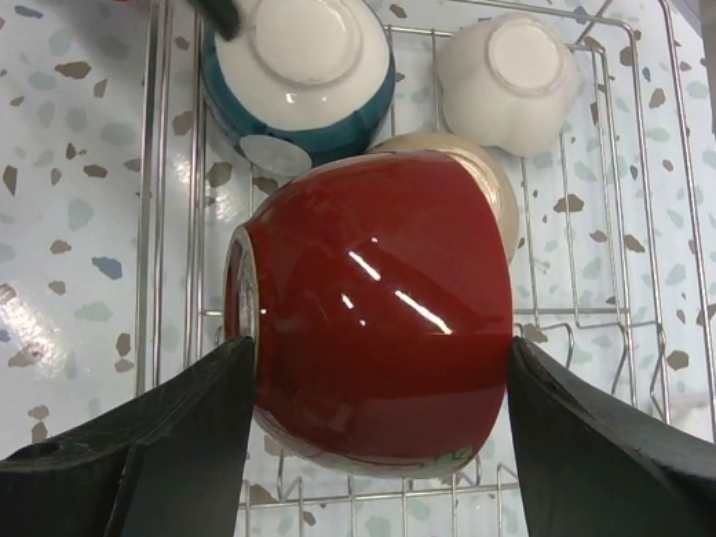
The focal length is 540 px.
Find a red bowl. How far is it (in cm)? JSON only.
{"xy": [366, 274], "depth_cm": 14.1}
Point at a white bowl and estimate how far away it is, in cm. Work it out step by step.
Pixel: (507, 75)
Endpoints: (441, 50), (568, 110)
Apparent span = sqrt((568 - 441)^2 + (110 - 50)^2) = 140 px
Actual span ≈ 9.1 cm
Distance from the camera = focal length * actual span / apparent span = 540 * 9.1 / 140 = 35.1 cm
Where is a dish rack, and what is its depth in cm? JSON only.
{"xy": [599, 281], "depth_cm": 39.3}
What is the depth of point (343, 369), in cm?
14.1
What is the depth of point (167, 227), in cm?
33.7
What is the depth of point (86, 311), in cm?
32.0
